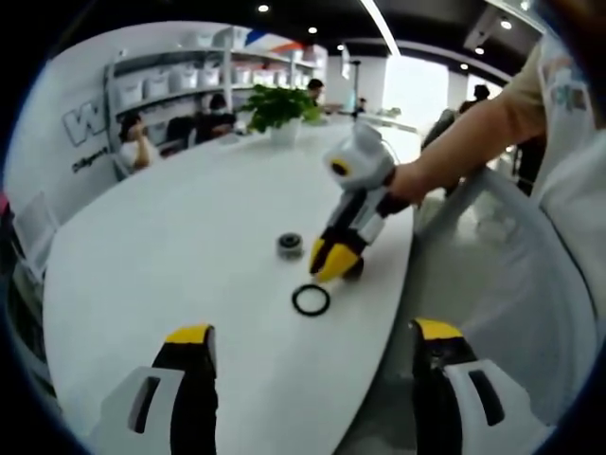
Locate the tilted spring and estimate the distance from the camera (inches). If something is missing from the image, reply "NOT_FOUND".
NOT_FOUND
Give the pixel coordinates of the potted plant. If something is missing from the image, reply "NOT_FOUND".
(x=279, y=105)
